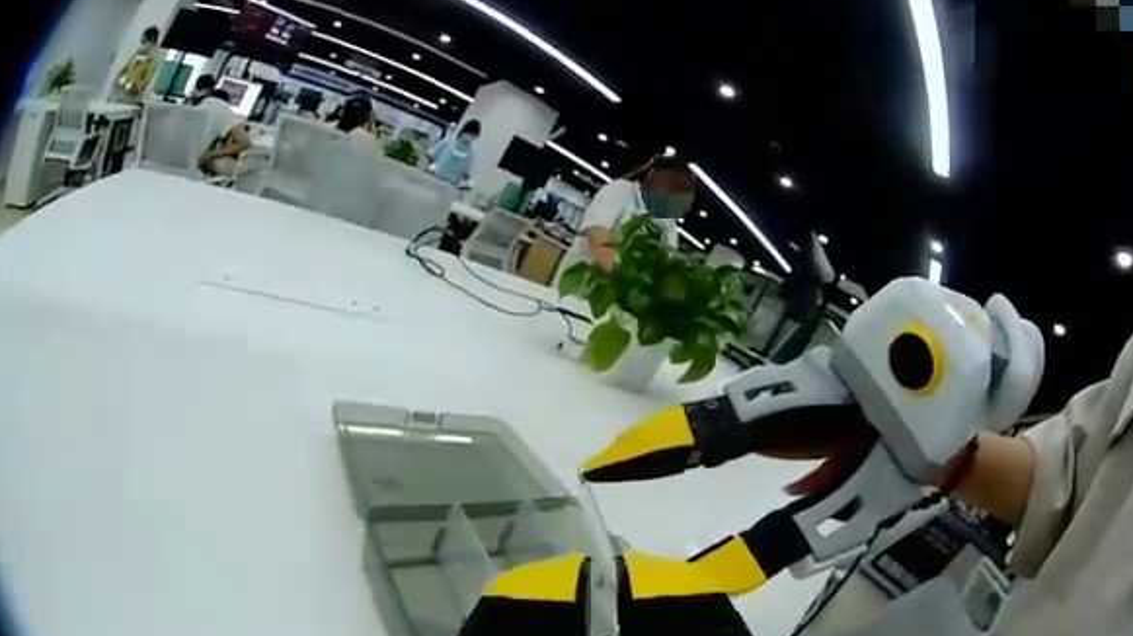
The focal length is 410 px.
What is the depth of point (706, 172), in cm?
502.1
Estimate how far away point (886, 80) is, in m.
2.000
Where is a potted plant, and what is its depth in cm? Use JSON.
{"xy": [662, 305], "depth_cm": 70.4}
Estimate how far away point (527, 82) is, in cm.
454.9
